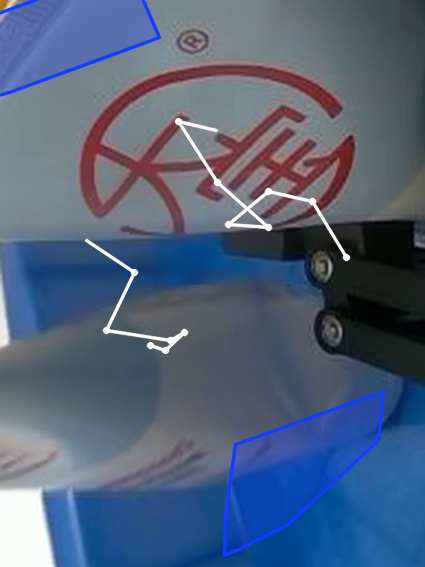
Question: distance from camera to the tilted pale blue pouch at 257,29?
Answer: 10.6 cm

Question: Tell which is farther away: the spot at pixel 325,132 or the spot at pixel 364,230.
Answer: The spot at pixel 364,230

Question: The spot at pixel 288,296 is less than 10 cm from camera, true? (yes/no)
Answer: No

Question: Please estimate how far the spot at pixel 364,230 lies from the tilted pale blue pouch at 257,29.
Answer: 5.4 cm

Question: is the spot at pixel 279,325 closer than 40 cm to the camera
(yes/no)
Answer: Yes

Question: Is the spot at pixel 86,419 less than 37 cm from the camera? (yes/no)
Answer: Yes

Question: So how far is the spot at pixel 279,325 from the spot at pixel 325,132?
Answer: 9.1 cm

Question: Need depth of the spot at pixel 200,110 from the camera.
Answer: 11.2 cm

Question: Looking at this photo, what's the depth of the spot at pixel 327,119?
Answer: 12.3 cm

